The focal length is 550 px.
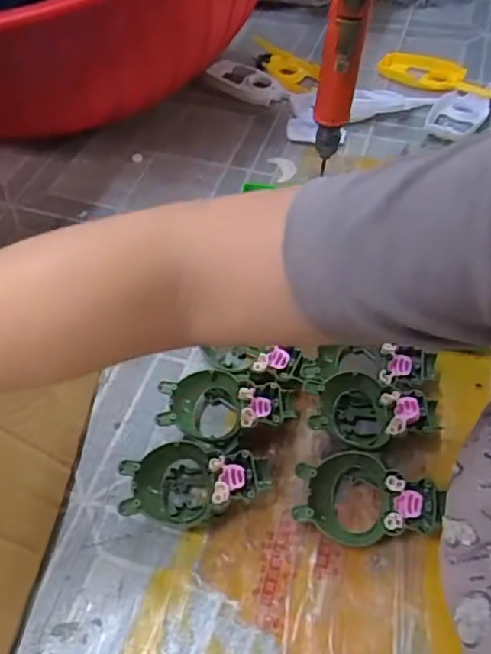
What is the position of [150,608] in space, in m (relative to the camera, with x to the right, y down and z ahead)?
(-0.062, 0.184, 0.360)

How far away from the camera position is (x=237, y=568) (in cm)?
37.5

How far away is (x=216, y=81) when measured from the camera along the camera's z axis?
733mm

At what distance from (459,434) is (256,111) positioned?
48.2 centimetres

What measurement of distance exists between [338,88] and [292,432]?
28.3 cm

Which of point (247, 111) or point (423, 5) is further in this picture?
point (423, 5)

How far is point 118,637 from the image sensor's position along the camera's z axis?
1.148 ft

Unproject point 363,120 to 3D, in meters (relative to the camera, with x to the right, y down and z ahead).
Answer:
(0.145, -0.253, 0.684)

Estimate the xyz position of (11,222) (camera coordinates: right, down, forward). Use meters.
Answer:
(-0.251, -0.112, 0.589)

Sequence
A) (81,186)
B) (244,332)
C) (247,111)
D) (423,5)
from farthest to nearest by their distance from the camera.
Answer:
(423,5) → (247,111) → (81,186) → (244,332)

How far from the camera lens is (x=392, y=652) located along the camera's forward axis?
0.343 meters

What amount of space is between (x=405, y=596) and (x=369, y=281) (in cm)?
25.1

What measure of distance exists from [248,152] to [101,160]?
0.173m

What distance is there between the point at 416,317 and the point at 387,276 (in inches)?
0.85

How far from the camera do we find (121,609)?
1.179 feet

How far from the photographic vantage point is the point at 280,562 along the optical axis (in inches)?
14.88

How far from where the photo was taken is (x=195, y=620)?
357 mm

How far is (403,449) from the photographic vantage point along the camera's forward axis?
422mm

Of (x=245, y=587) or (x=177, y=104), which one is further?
(x=177, y=104)

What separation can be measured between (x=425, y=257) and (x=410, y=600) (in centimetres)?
25.9

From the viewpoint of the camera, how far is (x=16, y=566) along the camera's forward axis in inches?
13.89

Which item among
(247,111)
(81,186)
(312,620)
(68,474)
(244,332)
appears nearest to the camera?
(244,332)

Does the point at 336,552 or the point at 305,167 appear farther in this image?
the point at 305,167
